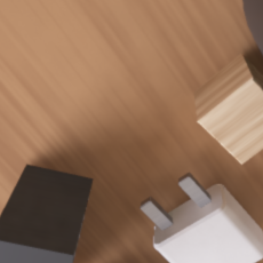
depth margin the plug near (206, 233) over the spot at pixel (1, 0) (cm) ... 2.8
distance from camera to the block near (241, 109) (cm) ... 15.8
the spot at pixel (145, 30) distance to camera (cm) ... 17.2
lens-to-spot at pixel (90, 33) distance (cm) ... 17.5
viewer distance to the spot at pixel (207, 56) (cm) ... 17.6
